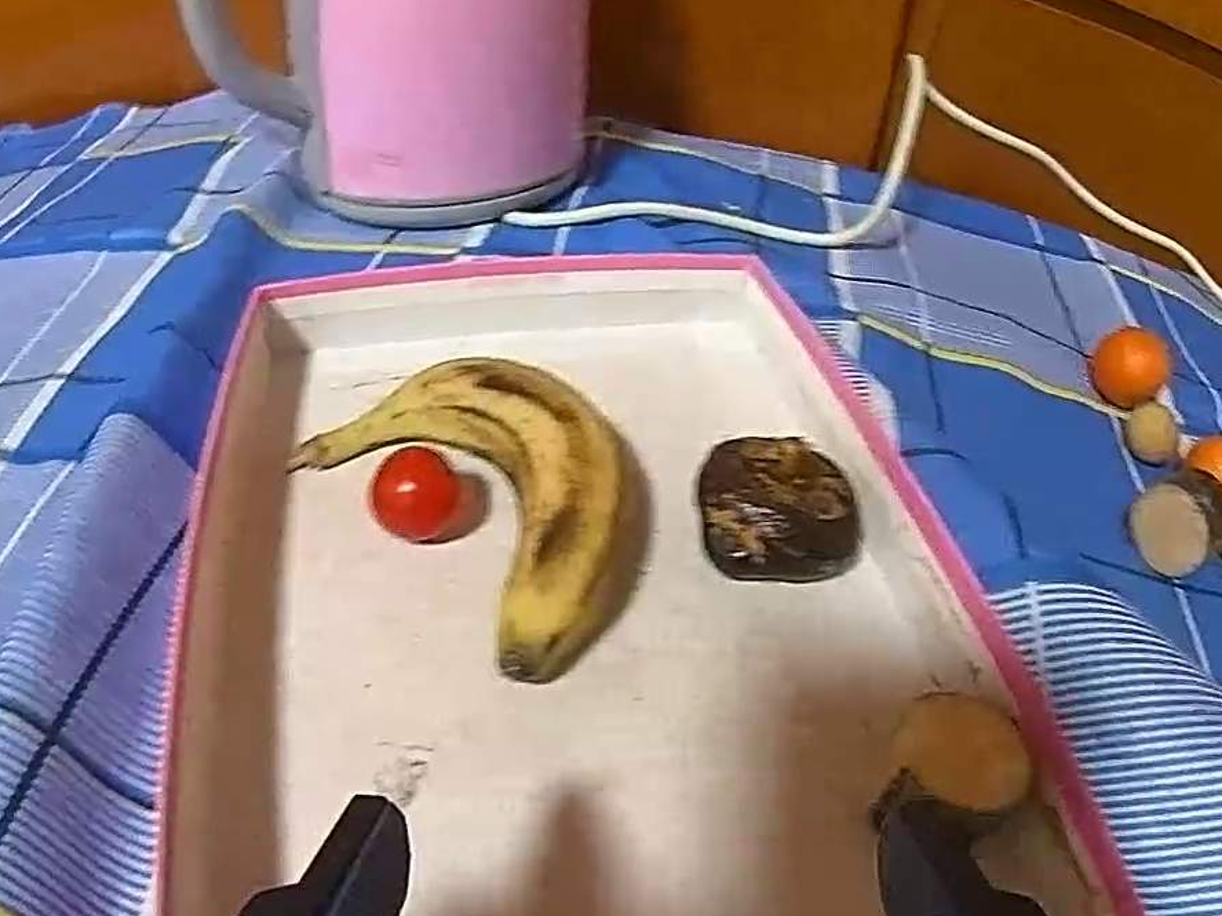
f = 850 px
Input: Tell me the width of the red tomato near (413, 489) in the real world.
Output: 2.4 cm
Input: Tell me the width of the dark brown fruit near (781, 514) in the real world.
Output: 4.3 cm
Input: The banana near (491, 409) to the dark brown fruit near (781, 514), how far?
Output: 8.8 cm
